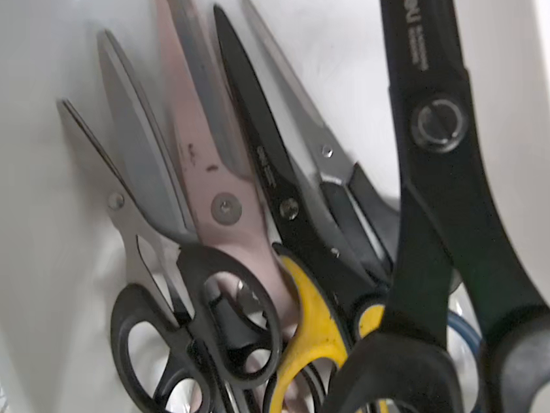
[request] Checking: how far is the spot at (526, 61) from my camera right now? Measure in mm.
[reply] 127 mm.
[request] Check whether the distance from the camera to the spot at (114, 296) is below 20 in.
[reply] Yes.
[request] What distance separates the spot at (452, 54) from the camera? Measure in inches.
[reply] That's 3.1 in.
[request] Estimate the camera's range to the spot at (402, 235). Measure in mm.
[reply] The camera is 82 mm from the spot at (402, 235).
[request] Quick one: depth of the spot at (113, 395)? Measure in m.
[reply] The camera is 0.164 m from the spot at (113, 395).
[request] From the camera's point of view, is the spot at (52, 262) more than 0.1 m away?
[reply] Yes.
